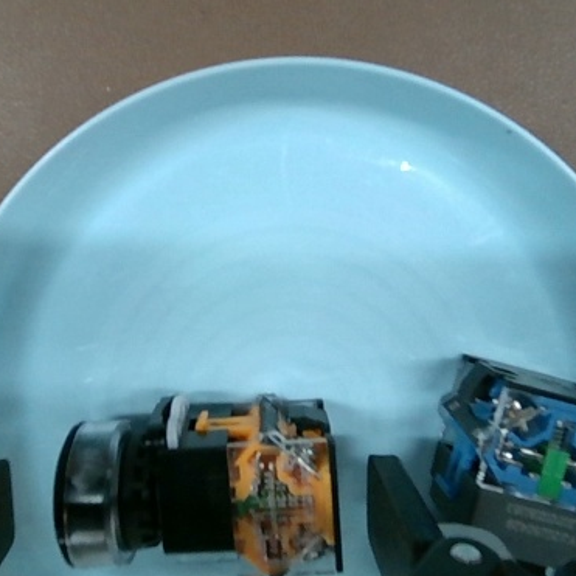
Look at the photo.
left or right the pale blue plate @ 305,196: Right
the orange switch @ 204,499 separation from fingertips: 1.0 in
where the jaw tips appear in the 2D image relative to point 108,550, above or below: Above
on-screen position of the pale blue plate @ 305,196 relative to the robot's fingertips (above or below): Above
